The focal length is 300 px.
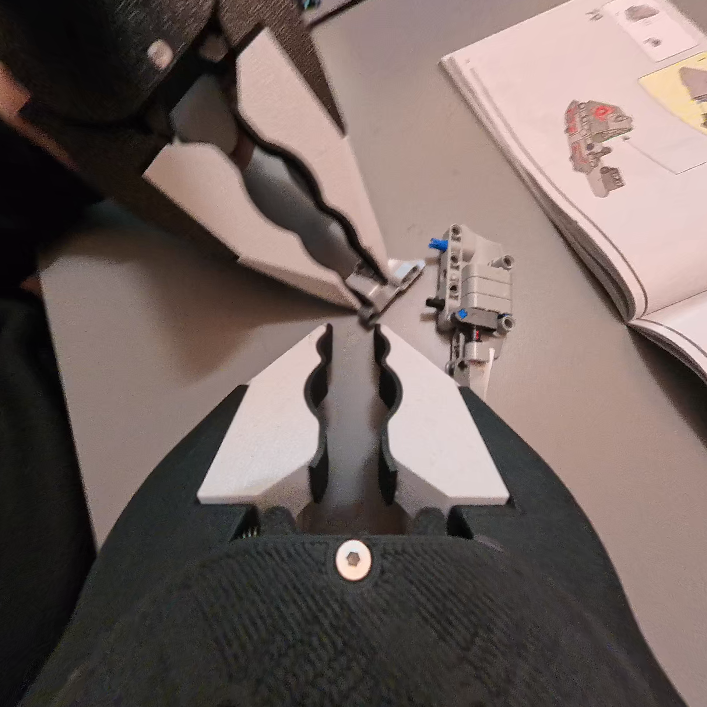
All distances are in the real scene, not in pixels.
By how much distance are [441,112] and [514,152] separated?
0.176ft

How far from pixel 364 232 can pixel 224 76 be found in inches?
2.96

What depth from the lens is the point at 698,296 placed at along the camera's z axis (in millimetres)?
135

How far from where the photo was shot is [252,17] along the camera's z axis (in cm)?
10.0

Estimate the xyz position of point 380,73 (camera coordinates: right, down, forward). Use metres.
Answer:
(0.018, -0.187, 0.198)

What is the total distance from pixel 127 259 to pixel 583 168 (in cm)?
27.0

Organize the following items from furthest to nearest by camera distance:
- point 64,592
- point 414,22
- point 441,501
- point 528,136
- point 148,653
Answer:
point 414,22, point 528,136, point 64,592, point 441,501, point 148,653

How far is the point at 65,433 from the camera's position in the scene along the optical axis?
170mm

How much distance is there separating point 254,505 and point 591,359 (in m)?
0.156

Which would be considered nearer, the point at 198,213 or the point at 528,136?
the point at 198,213

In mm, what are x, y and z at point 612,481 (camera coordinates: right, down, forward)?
(110, 55, 126)

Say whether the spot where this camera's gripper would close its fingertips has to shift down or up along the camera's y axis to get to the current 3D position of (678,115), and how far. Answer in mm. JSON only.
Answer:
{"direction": "up", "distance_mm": 110}

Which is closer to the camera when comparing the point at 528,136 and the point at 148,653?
the point at 148,653

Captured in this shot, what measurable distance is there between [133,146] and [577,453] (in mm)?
211

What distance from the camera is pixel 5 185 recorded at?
6.81 inches

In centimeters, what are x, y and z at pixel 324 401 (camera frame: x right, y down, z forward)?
(-1.5, 2.5, 15.2)

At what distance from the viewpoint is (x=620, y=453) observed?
0.422 ft

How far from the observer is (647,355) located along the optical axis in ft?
0.445

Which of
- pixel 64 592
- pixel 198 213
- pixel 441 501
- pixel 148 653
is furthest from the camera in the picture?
pixel 64 592

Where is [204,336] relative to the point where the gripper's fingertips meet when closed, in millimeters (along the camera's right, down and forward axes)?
(-86, 5, 18)

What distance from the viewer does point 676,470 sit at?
0.407 ft

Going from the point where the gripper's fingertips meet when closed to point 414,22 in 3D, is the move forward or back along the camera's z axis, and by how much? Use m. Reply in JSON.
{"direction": "forward", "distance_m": 0.052}

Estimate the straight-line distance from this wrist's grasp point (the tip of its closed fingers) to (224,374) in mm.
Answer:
77

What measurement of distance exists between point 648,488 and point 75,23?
0.845ft

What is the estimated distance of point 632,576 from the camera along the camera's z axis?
4.66 inches

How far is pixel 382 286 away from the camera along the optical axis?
15.4 cm

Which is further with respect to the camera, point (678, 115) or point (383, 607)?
point (678, 115)
